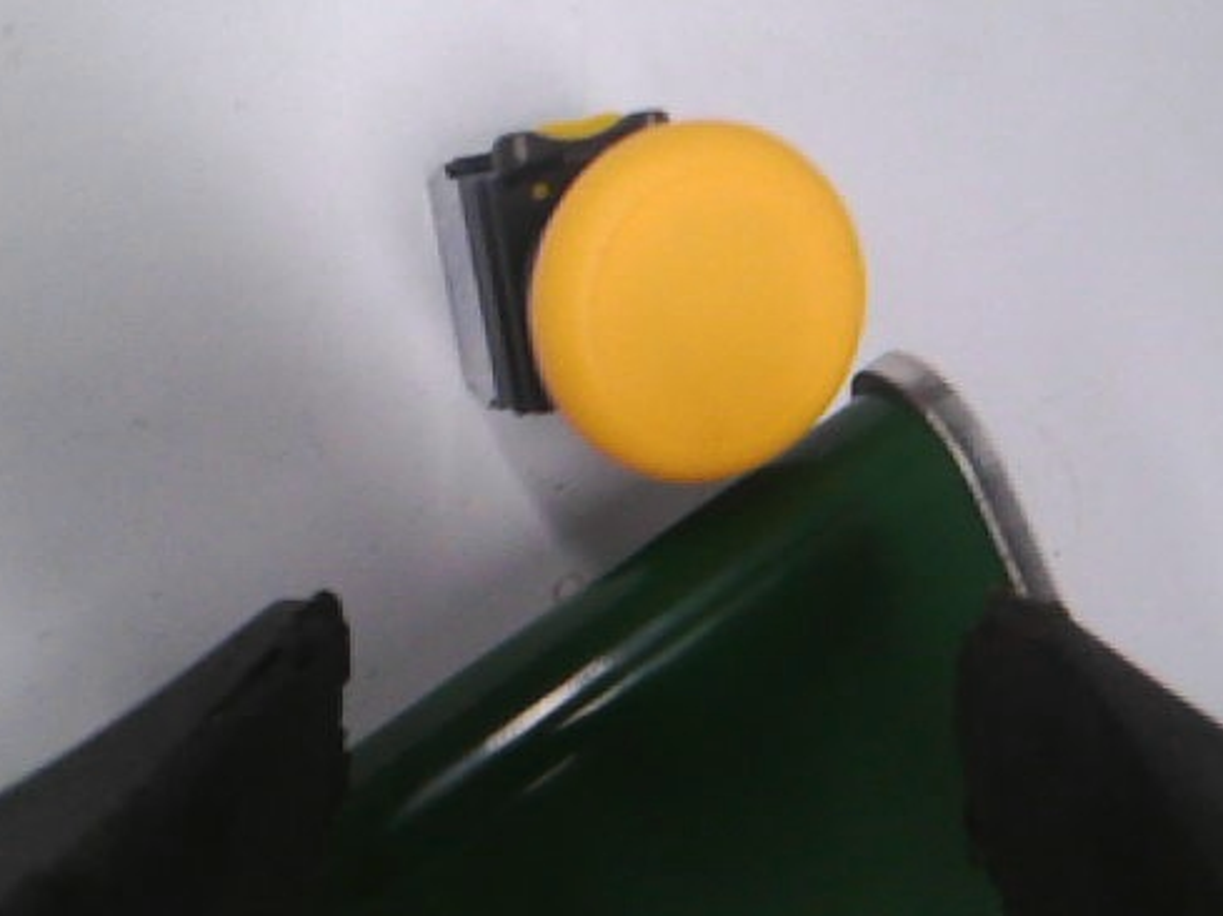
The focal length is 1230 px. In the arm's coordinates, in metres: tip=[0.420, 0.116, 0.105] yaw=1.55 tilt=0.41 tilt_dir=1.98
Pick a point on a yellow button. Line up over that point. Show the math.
Yellow button: at (699, 266)
Going straight down, the gripper lands at: (549, 625)
Gap right in the image ~ 0.012 m
Gap up in the image ~ 0.044 m
Image right, in the arm's axes = (cos(yaw), sin(yaw)) = (cos(1.55), sin(1.55)) = (0.021, 1.000)
Image up, in the arm's axes = (-sin(yaw), cos(yaw)) = (-1.000, 0.021)
Move = gap right * image right + gap up * image up = 0.012 * (0.021, 1.000) + 0.044 * (-1.000, 0.021) = (-0.044, 0.013) m
New position = tip + move = (0.420, 0.116) + (-0.044, 0.013) = (0.376, 0.129) m
Distance to move = sqrt((-0.044)**2 + 0.013**2) = 0.046 m
Lined up already (within 0.02 m)? 0.046 >= 0.02, so no
